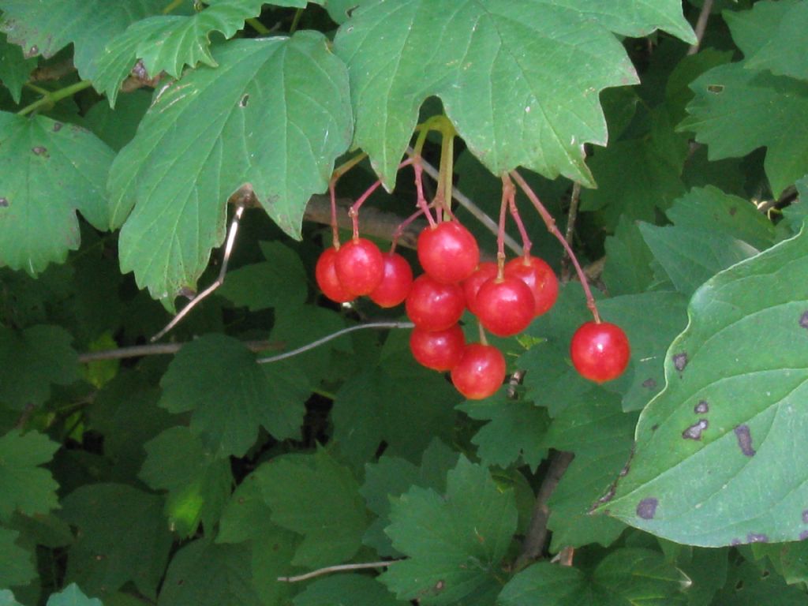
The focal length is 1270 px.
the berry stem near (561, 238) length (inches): 1
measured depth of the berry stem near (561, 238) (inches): 8
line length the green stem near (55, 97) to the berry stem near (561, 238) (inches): 4
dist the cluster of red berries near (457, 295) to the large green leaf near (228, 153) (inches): 2
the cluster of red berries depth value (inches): 8
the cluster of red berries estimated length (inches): 2
